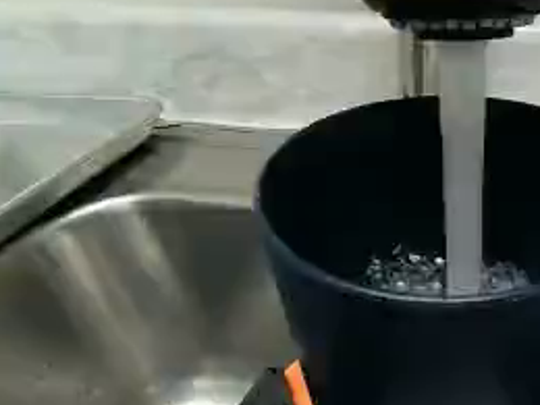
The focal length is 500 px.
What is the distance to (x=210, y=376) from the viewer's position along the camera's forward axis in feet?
1.56

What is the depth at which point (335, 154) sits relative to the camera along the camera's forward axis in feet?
0.46

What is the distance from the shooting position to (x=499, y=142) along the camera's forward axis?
0.13 meters

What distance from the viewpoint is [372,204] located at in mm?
149

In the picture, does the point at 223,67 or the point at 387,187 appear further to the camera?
the point at 223,67

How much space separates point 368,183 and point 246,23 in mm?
353

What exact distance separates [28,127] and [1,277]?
0.731ft

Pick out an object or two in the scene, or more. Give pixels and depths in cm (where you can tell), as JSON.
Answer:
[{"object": "sink", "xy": [158, 341], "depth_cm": 46.3}, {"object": "dark blue cup", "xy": [460, 362]}]

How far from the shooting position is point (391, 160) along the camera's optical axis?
14.5 centimetres

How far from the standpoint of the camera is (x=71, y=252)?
0.42 m

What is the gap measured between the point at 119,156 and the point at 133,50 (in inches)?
4.47

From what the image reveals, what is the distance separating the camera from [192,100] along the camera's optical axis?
1.722ft

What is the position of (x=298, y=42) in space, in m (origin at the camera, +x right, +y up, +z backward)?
(0.026, 0.132, -0.450)

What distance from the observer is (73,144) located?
511 millimetres

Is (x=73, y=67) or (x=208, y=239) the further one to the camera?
(x=73, y=67)

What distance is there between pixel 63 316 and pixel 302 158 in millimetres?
333

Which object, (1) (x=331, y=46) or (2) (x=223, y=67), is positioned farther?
(2) (x=223, y=67)

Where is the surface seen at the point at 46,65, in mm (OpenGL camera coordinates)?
(-195, 124, -580)
